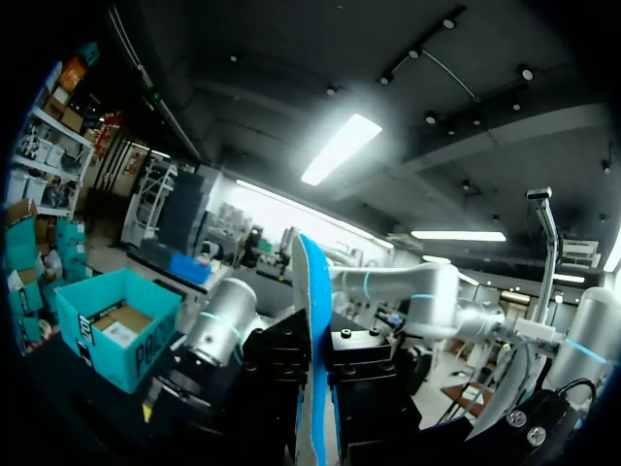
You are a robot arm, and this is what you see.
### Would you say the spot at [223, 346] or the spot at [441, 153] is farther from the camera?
Given the spot at [223, 346] and the spot at [441, 153], the farther one from the lens is the spot at [441, 153].

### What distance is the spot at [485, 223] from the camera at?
The spot at [485, 223] sits 306 cm from the camera.

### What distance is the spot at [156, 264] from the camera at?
Looking through the camera, the spot at [156, 264] is about 127 cm away.

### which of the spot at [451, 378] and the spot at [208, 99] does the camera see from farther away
For the spot at [451, 378] versus the spot at [208, 99], the deeper object is the spot at [208, 99].

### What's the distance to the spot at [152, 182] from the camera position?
From the viewpoint of this photo, the spot at [152, 182] is 308 cm away.

